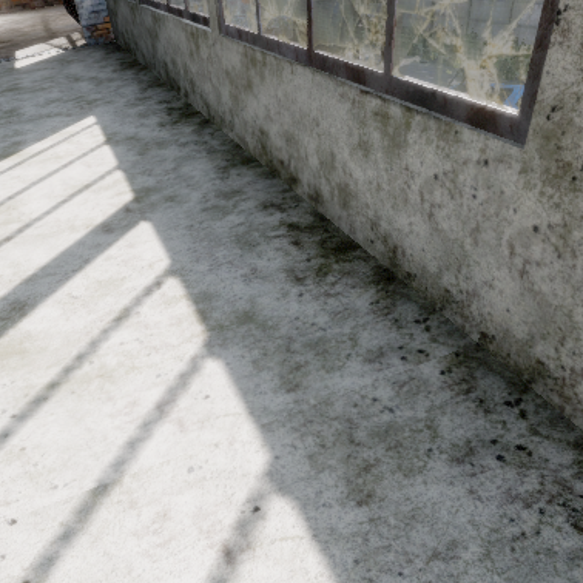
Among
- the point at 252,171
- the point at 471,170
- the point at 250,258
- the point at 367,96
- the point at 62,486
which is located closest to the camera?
the point at 62,486

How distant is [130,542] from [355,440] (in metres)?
0.81

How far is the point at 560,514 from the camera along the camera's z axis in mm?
1494

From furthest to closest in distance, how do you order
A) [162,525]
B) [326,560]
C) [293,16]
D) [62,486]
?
[293,16]
[62,486]
[162,525]
[326,560]

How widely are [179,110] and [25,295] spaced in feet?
10.7

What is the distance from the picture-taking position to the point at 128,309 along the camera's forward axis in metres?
2.40

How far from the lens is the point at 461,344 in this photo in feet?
6.86

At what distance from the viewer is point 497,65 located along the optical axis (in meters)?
23.4

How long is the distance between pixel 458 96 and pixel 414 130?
0.25 metres

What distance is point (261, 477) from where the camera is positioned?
161 cm

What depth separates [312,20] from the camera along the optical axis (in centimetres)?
261

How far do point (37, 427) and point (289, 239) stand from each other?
165 cm

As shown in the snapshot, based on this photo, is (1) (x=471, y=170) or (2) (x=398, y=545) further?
(1) (x=471, y=170)

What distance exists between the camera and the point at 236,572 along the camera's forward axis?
4.47 feet

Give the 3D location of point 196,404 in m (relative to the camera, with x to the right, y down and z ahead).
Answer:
(-0.38, 0.44, 1.88)

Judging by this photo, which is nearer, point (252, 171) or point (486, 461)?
point (486, 461)

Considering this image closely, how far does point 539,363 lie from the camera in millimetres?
1824

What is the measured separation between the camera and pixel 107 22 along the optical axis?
29.6ft

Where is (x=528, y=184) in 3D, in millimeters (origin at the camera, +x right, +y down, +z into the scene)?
(732, -332, 1651)

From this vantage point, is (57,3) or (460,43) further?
(460,43)

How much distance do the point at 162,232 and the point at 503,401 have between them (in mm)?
2111

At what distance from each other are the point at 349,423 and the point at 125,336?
111cm

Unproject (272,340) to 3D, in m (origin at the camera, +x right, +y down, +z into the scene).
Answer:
(-0.09, 0.22, 2.17)
